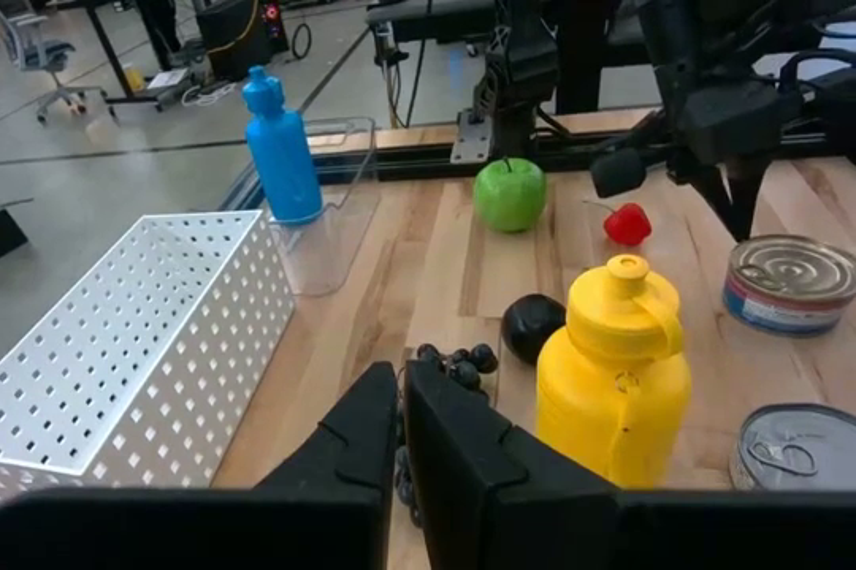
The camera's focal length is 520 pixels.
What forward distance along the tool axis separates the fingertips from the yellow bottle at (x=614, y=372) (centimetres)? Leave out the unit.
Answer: 11.6
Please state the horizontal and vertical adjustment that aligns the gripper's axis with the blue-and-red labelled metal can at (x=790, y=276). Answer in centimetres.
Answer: 33.5 right, 7.2 down
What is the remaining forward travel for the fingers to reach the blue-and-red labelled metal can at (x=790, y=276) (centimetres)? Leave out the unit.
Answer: 28.7
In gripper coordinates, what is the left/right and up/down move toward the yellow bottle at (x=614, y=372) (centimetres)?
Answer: 11.2 right, 6.3 down
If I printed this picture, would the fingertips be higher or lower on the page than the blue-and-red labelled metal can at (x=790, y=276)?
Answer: lower
